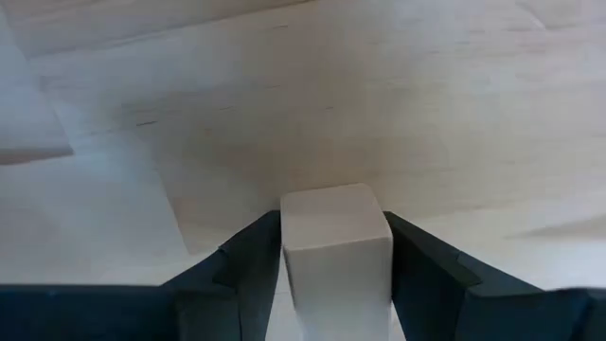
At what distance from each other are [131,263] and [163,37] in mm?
82

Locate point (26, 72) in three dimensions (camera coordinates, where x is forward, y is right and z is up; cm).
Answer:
(8.2, -7.5, 2.7)

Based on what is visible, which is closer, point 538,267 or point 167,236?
point 167,236

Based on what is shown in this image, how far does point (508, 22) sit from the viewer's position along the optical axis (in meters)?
0.087

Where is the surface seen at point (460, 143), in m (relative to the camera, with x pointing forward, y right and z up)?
(0.104, 0.053, 0.010)

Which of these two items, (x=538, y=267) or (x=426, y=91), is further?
(x=538, y=267)

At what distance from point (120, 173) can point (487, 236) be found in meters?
0.138

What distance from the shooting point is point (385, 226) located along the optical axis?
85mm

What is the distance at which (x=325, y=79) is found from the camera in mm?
90

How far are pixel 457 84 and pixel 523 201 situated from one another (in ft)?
0.191

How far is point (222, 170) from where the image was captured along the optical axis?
100mm

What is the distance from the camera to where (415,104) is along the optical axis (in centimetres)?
9.6

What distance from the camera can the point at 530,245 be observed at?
12.9 centimetres

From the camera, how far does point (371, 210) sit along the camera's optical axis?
0.302ft

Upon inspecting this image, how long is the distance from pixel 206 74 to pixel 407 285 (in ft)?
0.264

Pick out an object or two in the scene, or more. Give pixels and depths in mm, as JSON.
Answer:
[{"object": "plain light wooden cube", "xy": [337, 241], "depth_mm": 81}]

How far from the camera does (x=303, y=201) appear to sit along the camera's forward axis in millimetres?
99
